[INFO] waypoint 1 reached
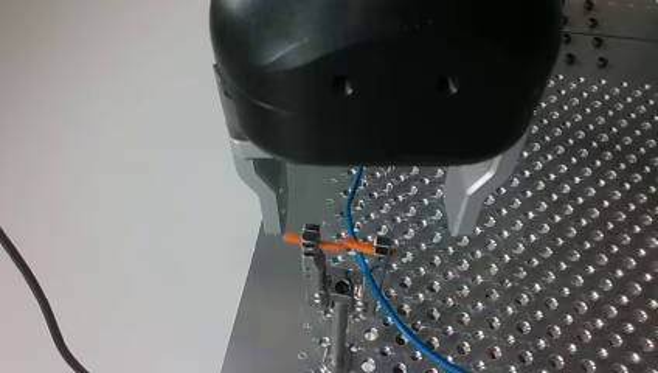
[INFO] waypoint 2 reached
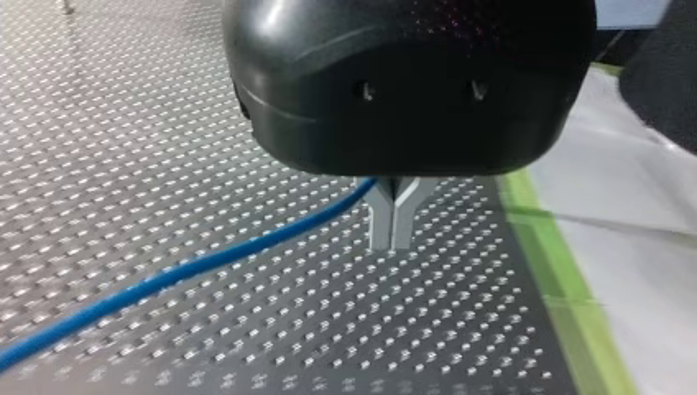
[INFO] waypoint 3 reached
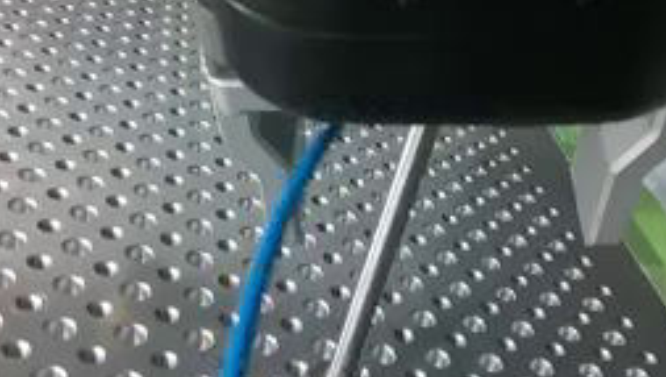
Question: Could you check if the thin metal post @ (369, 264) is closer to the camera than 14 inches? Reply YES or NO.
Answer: YES

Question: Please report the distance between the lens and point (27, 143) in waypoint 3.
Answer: 12.6 inches

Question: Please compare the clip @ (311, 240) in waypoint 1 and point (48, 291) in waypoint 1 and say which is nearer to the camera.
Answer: the clip @ (311, 240) in waypoint 1

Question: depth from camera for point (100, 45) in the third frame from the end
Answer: 19.0 inches

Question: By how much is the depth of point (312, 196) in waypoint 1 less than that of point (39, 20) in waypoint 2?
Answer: 9.9 inches

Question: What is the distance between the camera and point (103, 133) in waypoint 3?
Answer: 13.5 inches

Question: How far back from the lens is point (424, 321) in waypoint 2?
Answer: 15.3 inches

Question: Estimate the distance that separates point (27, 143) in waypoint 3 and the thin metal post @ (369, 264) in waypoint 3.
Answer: 6.7 inches

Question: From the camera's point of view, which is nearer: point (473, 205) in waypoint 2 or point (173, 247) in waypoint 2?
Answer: point (173, 247) in waypoint 2

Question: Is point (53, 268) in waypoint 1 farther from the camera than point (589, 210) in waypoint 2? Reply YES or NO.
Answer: NO

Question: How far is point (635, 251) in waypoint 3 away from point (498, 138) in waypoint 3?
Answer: 4.2 inches

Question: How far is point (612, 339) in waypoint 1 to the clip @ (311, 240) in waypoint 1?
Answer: 10.1 inches

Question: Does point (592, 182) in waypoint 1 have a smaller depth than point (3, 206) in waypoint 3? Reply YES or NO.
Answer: NO

